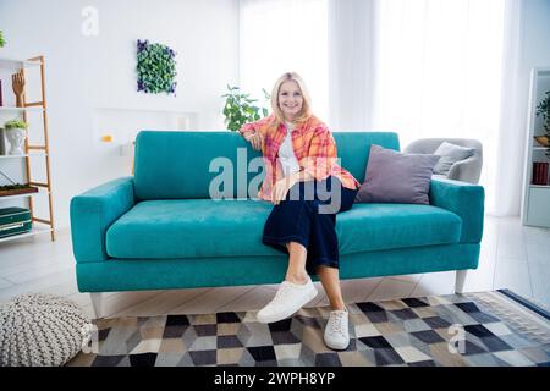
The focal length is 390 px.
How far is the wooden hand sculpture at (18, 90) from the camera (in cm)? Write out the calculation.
Endpoints: (20, 69), (19, 107)
Real span ≈ 28.1 cm
Apparent span = √((20 − 19)² + (107 − 69)²) = 38 px
Distance = focal length × real span ÷ apparent span = 390 × 28.1 ÷ 38 = 288.4 cm
